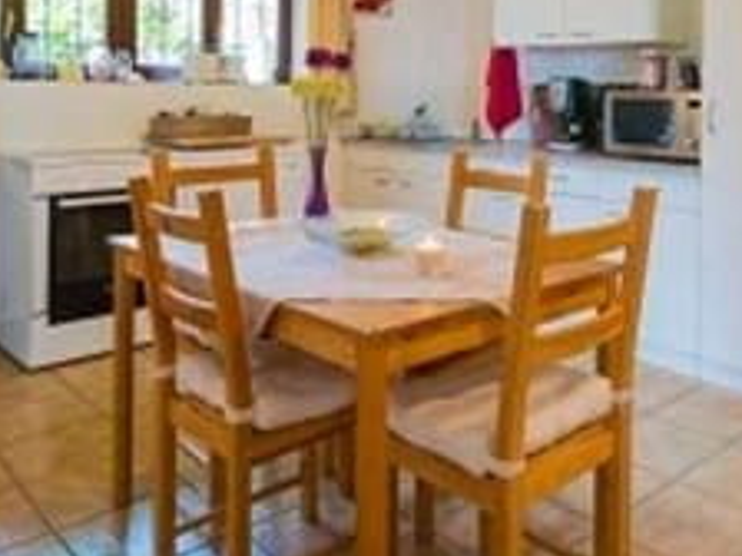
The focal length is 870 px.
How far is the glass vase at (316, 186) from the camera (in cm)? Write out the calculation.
Opposite edges: (317, 144), (316, 218)
True size ≈ 21.9 cm
Apparent size = √((317 - 316)² + (218 - 144)²) = 74 px
Depth = focal length · true size / apparent size = 870 · 21.9 / 74 = 257.5 cm
